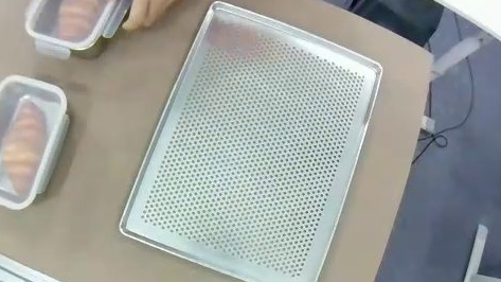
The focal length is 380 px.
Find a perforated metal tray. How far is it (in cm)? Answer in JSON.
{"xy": [261, 145], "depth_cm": 58.1}
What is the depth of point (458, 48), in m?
0.894
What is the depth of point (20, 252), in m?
0.558
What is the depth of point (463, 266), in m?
1.470
